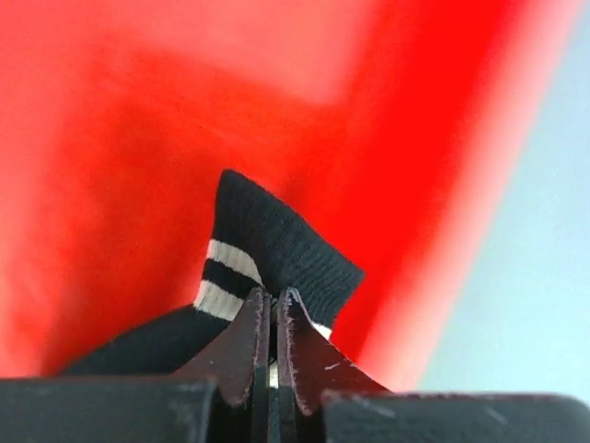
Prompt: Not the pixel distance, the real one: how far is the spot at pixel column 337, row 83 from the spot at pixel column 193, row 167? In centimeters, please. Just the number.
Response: 8.0

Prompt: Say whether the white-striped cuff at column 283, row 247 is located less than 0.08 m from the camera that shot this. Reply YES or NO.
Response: NO

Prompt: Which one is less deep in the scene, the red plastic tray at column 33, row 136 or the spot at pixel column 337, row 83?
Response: red plastic tray at column 33, row 136

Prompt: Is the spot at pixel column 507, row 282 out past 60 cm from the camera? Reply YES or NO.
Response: NO

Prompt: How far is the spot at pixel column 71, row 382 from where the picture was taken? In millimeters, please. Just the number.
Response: 34

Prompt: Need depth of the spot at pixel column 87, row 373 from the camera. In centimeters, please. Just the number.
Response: 19.2

